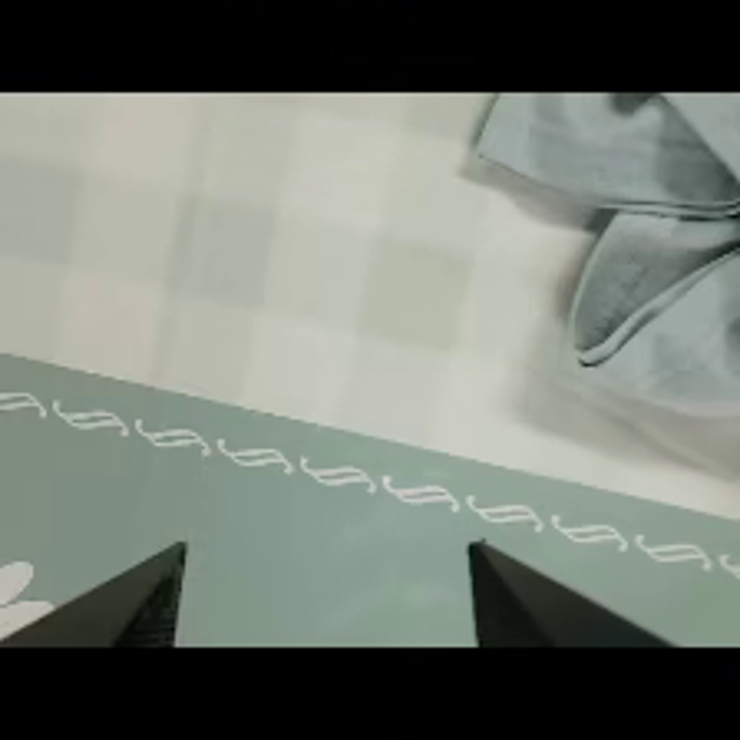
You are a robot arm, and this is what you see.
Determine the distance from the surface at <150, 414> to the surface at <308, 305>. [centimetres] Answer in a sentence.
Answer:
I get 8.0 centimeters.
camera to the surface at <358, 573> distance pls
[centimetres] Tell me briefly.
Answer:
Roughly 32.2 centimeters from the viewpoint.
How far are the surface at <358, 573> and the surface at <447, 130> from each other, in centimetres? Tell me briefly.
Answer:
approx 18.2 centimeters
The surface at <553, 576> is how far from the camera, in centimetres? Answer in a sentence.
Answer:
The depth is 31.8 centimeters.
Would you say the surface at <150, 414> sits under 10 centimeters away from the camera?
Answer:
No.
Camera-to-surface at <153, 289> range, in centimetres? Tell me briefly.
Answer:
30.7 centimeters.
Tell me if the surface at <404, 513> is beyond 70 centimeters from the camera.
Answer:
No.
